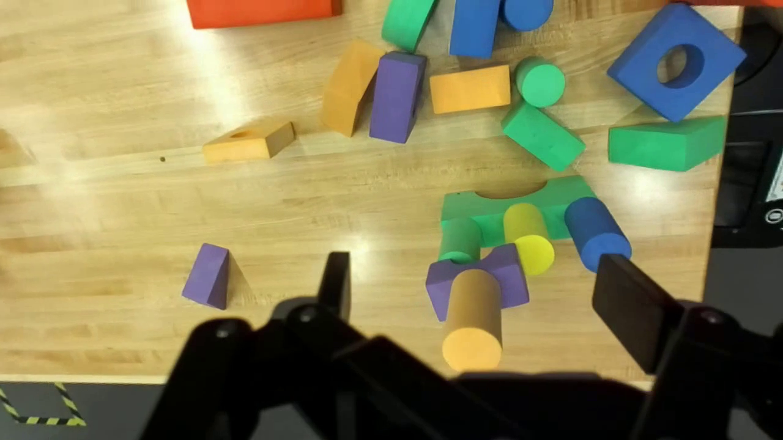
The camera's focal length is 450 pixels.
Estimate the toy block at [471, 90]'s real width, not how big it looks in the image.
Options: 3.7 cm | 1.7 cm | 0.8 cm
3.7 cm
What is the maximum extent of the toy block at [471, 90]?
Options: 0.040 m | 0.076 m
0.076 m
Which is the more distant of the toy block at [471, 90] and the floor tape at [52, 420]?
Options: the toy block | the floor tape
the floor tape
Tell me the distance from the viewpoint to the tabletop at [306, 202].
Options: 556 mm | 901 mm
556 mm
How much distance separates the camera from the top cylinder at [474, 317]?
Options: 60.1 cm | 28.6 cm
28.6 cm
